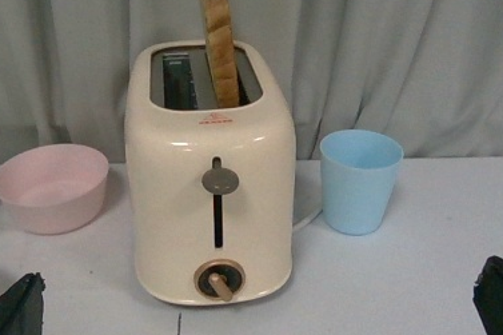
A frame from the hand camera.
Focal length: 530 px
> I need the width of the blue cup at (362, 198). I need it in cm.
My estimate is 6.5 centimetres.
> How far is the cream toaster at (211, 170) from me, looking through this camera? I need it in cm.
It's 35.2 centimetres away.
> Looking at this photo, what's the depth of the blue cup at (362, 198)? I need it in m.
Around 0.484 metres.
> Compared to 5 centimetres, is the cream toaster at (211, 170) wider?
Yes
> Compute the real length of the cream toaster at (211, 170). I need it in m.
It's 0.191 metres long.
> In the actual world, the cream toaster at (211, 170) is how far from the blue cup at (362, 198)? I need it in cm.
Around 19.5 centimetres.
